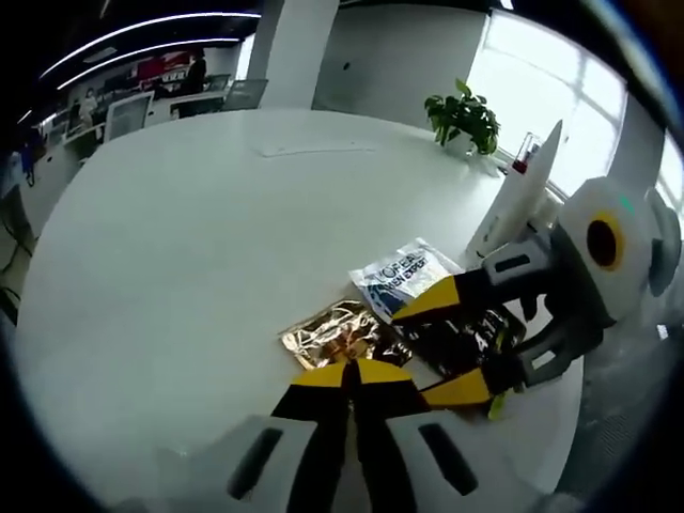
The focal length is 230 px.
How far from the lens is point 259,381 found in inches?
4.11

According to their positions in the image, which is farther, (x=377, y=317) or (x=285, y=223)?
(x=285, y=223)

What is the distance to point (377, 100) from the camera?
2332 mm

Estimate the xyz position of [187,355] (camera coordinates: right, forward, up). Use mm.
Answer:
(-95, 100, -59)

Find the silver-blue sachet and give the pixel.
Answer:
(404,271)

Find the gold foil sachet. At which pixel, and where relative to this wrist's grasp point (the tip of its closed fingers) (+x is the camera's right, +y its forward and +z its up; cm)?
(333, 335), offset (-0.6, 1.2, 0.1)

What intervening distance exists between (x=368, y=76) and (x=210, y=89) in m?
2.376

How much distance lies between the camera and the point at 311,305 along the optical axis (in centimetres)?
15.1

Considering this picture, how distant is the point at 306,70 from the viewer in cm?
198.9

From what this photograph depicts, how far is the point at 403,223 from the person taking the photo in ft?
0.853

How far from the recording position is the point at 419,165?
0.498 m

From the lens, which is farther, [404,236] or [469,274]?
[404,236]

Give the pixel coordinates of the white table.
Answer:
[192,235]

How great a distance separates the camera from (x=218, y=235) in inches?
6.96

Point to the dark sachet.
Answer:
[457,340]

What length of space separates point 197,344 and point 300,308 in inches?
2.92

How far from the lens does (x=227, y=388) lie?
0.095 meters

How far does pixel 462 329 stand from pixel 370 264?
3.77 inches

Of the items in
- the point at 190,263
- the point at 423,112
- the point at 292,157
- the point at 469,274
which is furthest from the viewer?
the point at 423,112

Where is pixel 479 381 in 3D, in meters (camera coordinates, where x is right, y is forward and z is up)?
(0.070, 0.091, -0.066)

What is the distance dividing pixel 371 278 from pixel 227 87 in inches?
154.36
